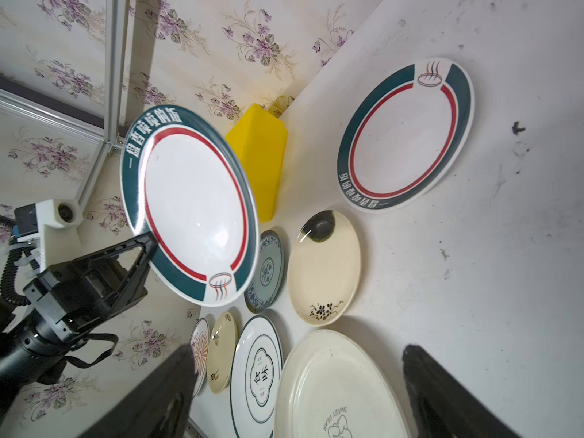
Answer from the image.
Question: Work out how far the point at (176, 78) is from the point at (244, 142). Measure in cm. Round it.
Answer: Looks like 33 cm.

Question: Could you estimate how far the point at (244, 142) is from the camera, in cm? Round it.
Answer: The depth is 51 cm.

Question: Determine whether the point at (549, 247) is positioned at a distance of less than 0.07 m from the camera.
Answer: nope

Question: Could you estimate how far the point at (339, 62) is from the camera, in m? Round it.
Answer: Estimated at 0.48 m.

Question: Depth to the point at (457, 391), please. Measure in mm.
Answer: About 61 mm from the camera.

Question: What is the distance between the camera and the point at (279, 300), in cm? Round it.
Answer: The depth is 44 cm.

